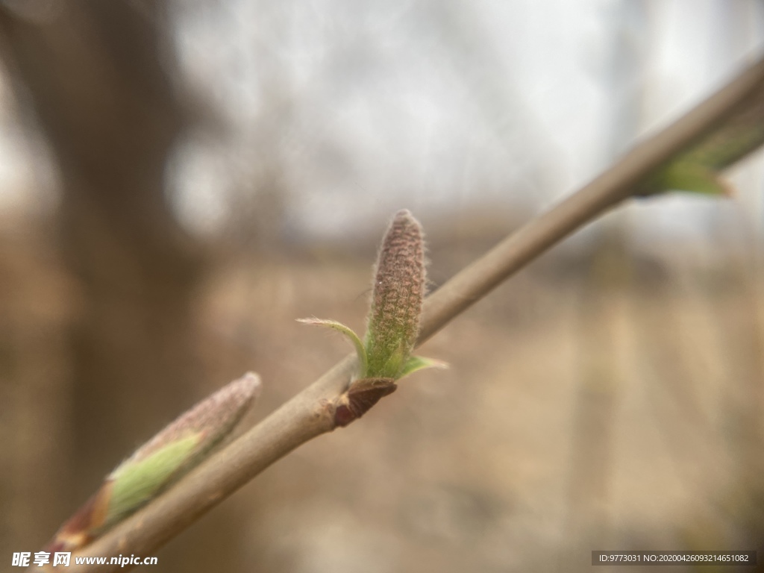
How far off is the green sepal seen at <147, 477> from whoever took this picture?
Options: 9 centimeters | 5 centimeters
5 centimeters
